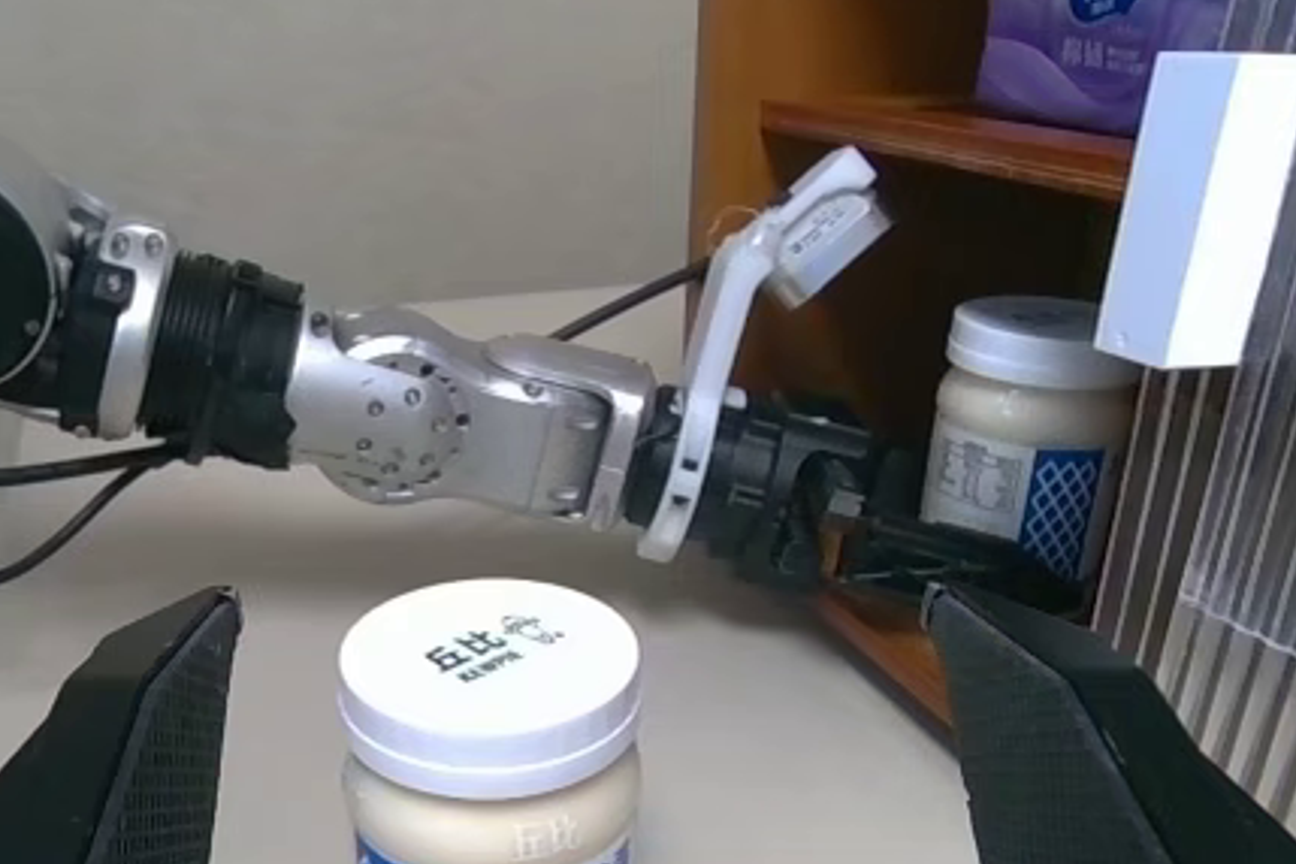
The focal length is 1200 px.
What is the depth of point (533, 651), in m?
0.216
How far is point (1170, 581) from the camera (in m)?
0.242
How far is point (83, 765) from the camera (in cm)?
7.8
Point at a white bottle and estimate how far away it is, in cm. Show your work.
Location: (487, 687)
Edge pixels: (357, 847), (629, 847)
Size in the image = 629 − 357 = 272 px
True size ≈ 4.8 cm
Distance from the camera = focal length × true size / size in the image = 1200 × 4.8 / 272 = 21.2 cm
